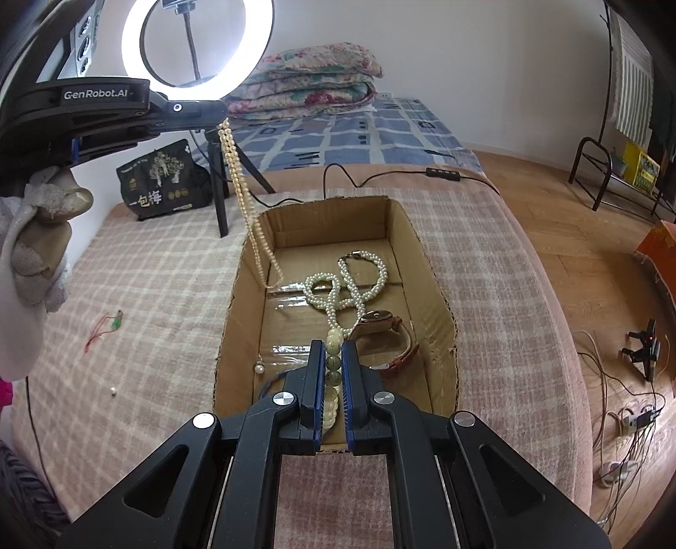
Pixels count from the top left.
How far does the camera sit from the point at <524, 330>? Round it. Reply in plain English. The depth is 22 centimeters.
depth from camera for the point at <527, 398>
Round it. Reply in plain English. Its depth is about 18 centimeters.
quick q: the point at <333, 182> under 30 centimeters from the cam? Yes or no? No
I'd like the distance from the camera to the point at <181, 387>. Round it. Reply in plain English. Depth: 23 centimeters.
